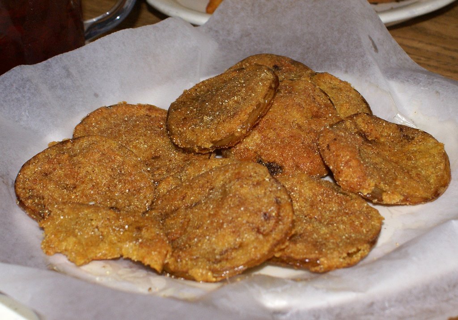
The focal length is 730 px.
In camera coordinates, the spot at pixel (104, 248) has a depth of 35 cm.
The distance of the spot at pixel (106, 266) from the fried green tomato slice seen at (224, 221) is about 6 cm.
The fried green tomato slice seen at (224, 221) sits 35 cm from the camera.
In this photo, of the spot at pixel (75, 190) and the spot at pixel (392, 84), the one closer to the camera is the spot at pixel (75, 190).
The spot at pixel (106, 266) is at a depth of 36 cm.
Taking depth into account, the spot at pixel (104, 248) and the spot at pixel (75, 190) are 5 cm apart.
